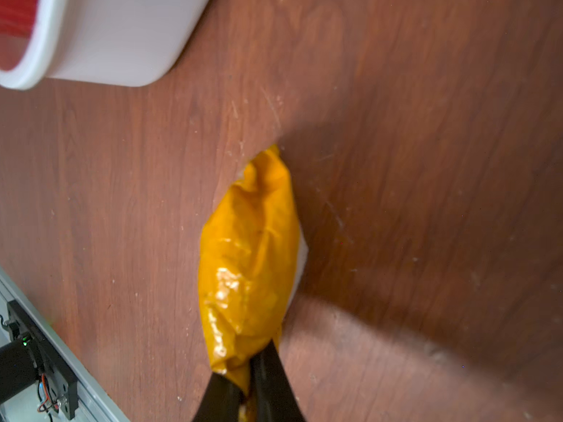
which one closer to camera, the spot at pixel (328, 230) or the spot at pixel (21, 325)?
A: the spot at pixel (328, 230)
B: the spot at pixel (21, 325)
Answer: A
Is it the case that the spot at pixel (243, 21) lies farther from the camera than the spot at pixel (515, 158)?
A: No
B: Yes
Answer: B
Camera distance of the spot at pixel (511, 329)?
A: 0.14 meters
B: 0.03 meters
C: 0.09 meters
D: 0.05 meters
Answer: C
